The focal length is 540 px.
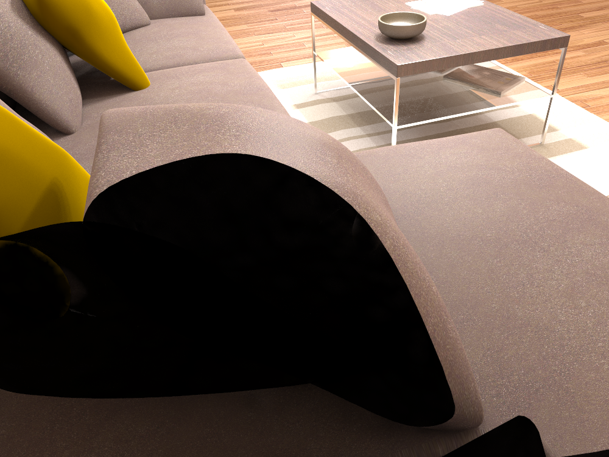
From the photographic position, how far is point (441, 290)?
112 centimetres

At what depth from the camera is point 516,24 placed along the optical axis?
2.58 meters

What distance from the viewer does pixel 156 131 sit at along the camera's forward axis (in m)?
1.02

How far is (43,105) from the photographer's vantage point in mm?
1795

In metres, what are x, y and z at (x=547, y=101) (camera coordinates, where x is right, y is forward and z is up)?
(1.42, 3.15, 0.74)

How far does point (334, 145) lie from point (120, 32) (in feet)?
4.65

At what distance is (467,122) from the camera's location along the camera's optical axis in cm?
300

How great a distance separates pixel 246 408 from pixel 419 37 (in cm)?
206

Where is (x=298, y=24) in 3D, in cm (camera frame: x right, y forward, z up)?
(-5, 460, 174)

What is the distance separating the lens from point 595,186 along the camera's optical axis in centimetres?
243

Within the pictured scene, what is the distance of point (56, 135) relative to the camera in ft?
6.13

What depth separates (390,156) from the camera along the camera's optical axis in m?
1.62

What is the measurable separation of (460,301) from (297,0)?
4777 millimetres

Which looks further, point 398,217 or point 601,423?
point 398,217

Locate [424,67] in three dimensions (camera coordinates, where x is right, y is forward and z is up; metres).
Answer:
(0.51, 2.27, 0.68)

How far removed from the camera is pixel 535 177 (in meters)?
1.48

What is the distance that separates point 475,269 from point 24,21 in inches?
64.8

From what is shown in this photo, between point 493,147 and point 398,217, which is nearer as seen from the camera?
point 398,217

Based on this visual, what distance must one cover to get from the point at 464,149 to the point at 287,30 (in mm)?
3226

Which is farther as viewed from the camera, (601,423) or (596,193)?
(596,193)

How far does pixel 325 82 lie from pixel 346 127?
66 centimetres

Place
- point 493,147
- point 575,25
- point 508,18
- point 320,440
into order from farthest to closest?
point 575,25, point 508,18, point 493,147, point 320,440

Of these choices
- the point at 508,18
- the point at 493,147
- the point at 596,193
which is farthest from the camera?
the point at 508,18
